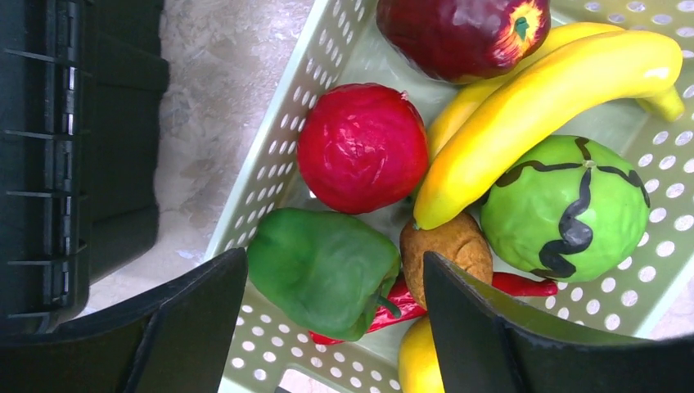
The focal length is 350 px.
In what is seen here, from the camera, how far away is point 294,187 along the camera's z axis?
0.837 ft

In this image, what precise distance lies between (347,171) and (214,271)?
8.5cm

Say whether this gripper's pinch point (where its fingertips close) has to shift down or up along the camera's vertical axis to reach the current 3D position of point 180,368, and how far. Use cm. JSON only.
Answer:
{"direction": "down", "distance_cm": 1.9}

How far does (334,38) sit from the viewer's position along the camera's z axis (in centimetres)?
18.6

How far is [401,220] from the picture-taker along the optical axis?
25.1 centimetres

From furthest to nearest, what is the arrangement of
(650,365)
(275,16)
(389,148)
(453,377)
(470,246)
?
(275,16) > (470,246) > (389,148) > (453,377) > (650,365)

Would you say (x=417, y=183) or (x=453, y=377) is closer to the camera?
(x=453, y=377)

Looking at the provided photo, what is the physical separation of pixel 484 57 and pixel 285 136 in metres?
0.105

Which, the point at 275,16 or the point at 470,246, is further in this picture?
the point at 275,16

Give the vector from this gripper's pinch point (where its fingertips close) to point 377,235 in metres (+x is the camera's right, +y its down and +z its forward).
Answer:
(0.022, -0.004, 0.048)

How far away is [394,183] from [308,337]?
0.460 ft

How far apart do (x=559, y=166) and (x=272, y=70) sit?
0.186 metres

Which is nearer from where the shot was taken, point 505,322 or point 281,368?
point 505,322

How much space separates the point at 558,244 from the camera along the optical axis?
0.551 feet

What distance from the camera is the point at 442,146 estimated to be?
0.197 m

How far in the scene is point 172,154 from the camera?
260 millimetres

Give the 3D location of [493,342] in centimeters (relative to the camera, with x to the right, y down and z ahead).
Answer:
(3.1, 3.1, 7.6)

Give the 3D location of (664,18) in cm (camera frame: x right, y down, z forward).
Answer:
(15.7, -9.0, 17.6)

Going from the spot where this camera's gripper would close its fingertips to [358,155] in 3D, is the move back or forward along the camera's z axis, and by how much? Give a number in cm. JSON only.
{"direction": "forward", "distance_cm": 2.5}

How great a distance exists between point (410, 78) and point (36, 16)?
18.9cm

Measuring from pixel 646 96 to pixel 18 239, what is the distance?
0.978 feet

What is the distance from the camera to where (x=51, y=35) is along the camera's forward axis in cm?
14.2

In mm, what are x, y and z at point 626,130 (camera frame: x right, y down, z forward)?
(180, -44, 228)

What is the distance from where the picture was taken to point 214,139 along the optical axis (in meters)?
0.255

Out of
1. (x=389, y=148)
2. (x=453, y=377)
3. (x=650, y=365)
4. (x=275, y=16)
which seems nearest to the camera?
(x=650, y=365)

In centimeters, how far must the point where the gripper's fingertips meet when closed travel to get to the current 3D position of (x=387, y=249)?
5.2

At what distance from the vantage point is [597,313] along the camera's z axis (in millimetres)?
191
